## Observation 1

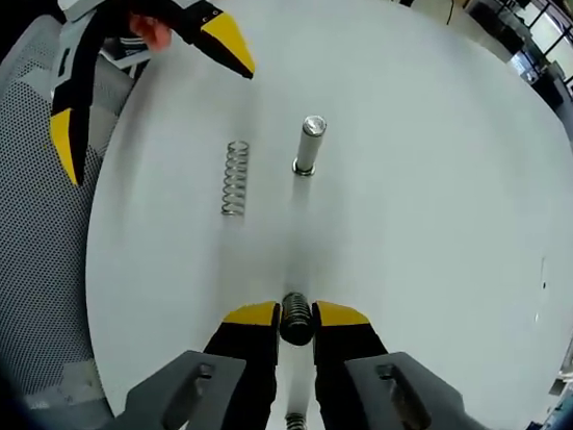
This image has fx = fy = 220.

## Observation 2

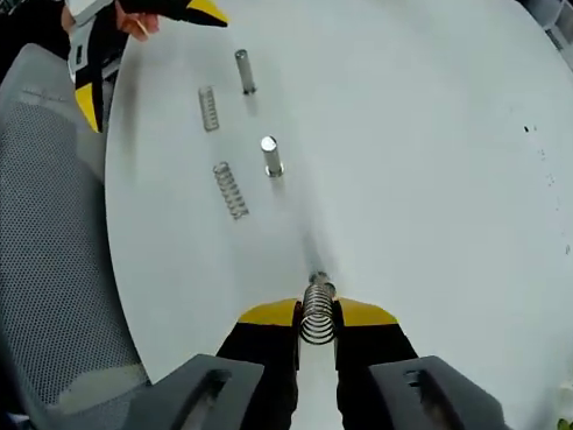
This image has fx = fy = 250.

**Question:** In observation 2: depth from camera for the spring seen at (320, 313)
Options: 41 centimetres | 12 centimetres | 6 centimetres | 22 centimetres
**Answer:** 12 centimetres

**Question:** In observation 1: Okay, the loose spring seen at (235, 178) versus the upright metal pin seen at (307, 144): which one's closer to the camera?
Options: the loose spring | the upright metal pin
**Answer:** the upright metal pin

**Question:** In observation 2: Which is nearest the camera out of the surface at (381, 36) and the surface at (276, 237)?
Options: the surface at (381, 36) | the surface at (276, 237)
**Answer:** the surface at (276, 237)

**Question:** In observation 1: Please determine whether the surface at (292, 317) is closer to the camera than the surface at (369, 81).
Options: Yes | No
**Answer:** Yes

